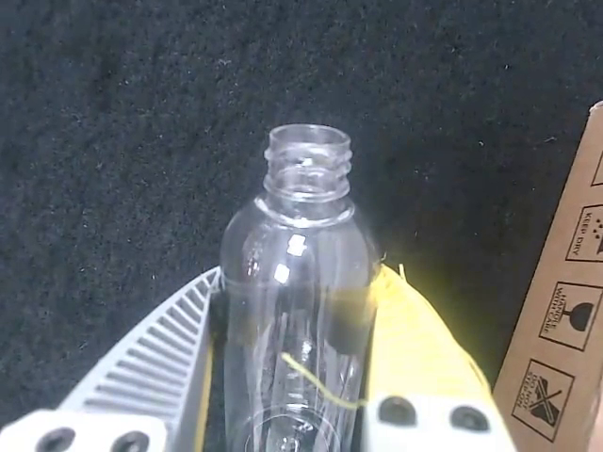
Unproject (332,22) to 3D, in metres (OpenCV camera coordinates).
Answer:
(0.017, -0.082, 0.177)

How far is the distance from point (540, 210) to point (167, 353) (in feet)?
0.516

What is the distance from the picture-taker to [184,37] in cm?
17.3

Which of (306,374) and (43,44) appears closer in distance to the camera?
(306,374)

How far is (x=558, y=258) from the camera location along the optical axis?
0.539 ft

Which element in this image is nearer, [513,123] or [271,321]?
[271,321]

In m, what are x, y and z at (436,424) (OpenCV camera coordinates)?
(0.026, 0.036, 0.075)

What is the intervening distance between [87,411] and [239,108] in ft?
0.408

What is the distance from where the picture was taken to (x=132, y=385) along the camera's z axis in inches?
3.33

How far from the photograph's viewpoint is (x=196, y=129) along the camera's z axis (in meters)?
0.170

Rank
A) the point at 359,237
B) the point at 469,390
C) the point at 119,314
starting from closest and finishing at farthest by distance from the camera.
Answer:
1. the point at 469,390
2. the point at 359,237
3. the point at 119,314

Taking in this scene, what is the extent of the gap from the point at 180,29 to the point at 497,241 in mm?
154

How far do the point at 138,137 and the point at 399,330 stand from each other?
0.123 meters

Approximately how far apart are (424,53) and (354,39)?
0.030m

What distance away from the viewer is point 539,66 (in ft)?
0.593

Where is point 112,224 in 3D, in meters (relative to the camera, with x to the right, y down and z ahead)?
(-0.069, 0.001, 0.166)

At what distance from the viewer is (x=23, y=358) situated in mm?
160

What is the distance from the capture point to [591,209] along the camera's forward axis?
6.14 inches

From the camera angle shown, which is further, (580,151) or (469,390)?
(580,151)

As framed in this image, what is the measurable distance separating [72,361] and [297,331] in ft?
0.348

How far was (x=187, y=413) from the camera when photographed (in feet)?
0.277

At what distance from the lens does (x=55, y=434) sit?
7.0cm

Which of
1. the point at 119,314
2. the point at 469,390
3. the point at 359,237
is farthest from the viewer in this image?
the point at 119,314
